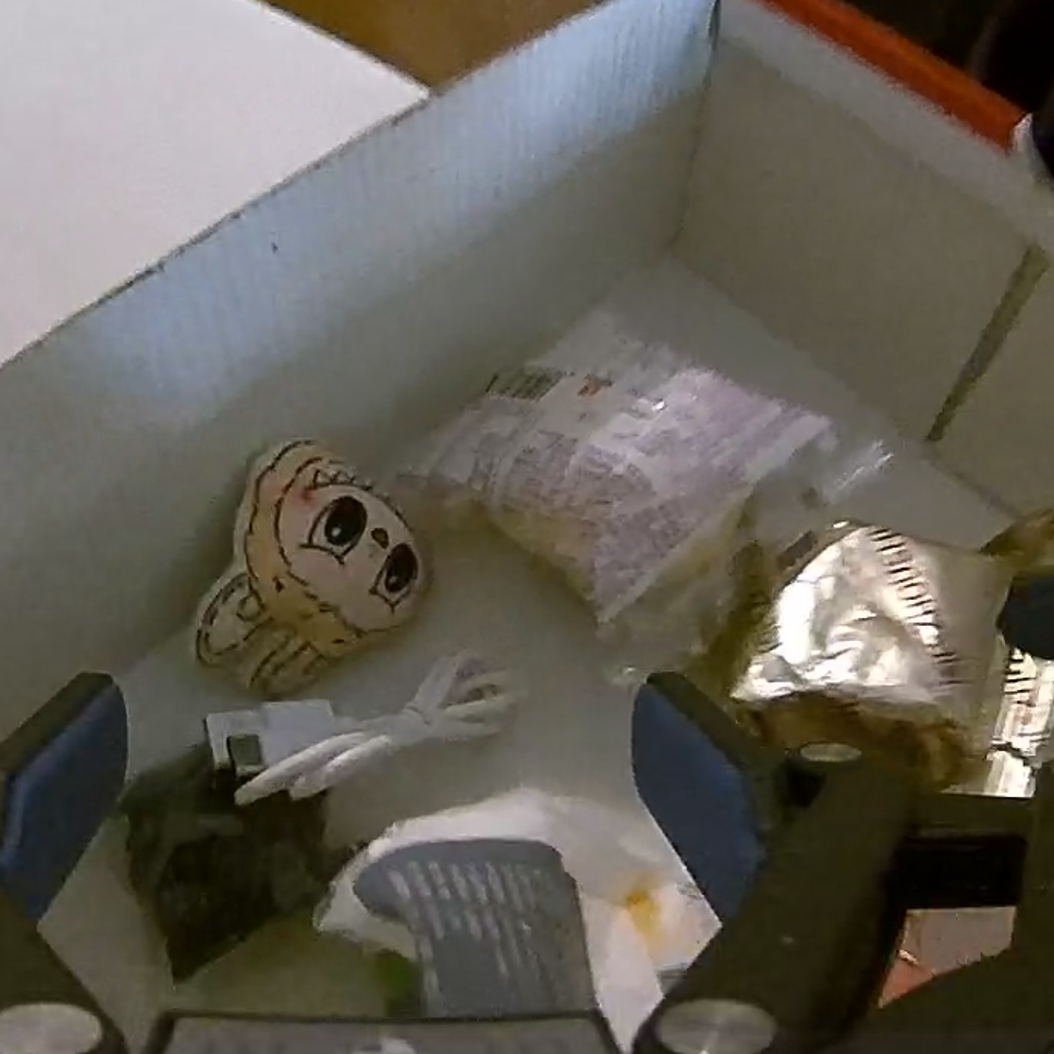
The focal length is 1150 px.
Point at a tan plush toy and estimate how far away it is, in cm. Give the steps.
Pixel: (329, 572)
Edge pixels: (236, 551), (408, 614)
Size in the image = sqrt((408 - 236)^2 + (614 - 551)^2) = 183 px
True size ≈ 4.2 cm
Depth = focal length * true size / size in the image = 1150 * 4.2 / 183 = 26.4 cm
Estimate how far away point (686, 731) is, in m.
0.127
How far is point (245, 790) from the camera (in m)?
0.210
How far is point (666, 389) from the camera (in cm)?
24.8
